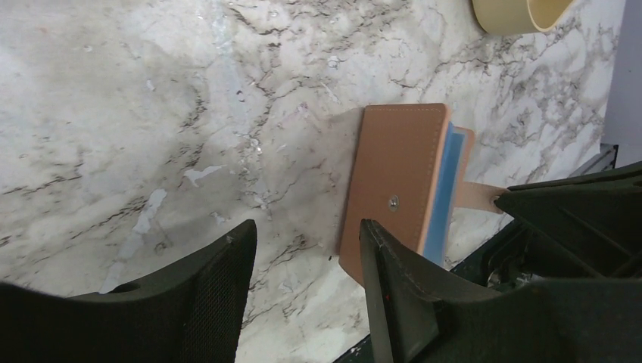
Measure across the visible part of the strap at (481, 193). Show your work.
Real size ≈ 2.0 cm
Endpoints: (479, 209), (483, 184)
Size in pixels = √((483 - 479)² + (209 - 184)²) = 25 px
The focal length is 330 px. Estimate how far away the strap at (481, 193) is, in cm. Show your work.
Distance = focal length × real size / size in pixels = 330 × 2.0 / 25 = 26.4 cm
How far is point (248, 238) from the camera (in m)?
0.129
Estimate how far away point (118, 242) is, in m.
0.144
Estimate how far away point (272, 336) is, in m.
0.210
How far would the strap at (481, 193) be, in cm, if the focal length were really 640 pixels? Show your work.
Distance = focal length × real size / size in pixels = 640 × 2.0 / 25 = 51.2 cm
